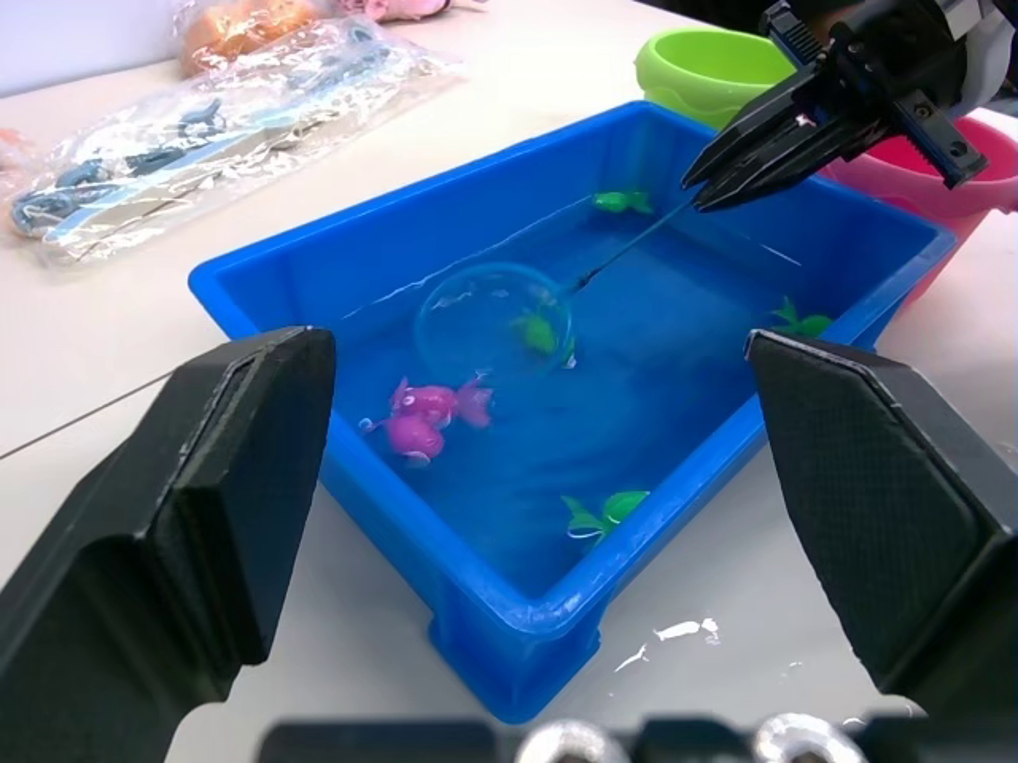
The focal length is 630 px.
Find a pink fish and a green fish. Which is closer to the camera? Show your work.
Pink fish: pixel (436, 404), depth ≈ 25.8 cm
Green fish: pixel (616, 202), depth ≈ 38.5 cm
Depths: 25.8 < 38.5
Closer: pink fish
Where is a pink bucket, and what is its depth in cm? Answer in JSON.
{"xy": [893, 183], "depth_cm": 27.4}
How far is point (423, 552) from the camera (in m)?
0.165
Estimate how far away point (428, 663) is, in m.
0.208
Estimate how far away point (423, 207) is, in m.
0.282
